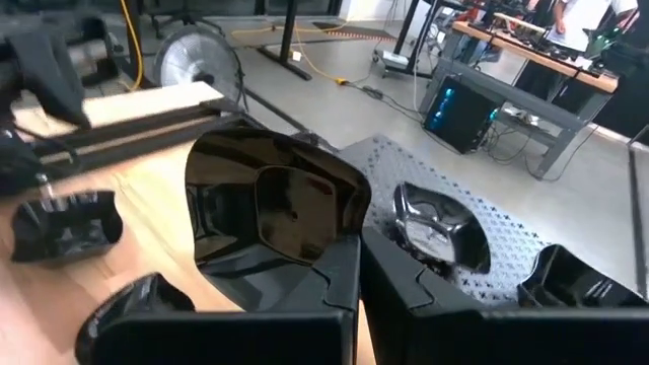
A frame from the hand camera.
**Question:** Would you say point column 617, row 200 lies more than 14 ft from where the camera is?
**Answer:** No.

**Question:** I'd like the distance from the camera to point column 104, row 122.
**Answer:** About 1.6 ft.

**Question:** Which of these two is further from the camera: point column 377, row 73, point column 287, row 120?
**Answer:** Point column 377, row 73.

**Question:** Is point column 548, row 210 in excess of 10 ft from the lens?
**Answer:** No.

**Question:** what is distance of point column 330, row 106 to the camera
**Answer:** About 8.9 ft.

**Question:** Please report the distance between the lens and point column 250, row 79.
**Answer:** About 9.0 ft.

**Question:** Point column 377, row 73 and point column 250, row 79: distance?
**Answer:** About 5.0 ft.

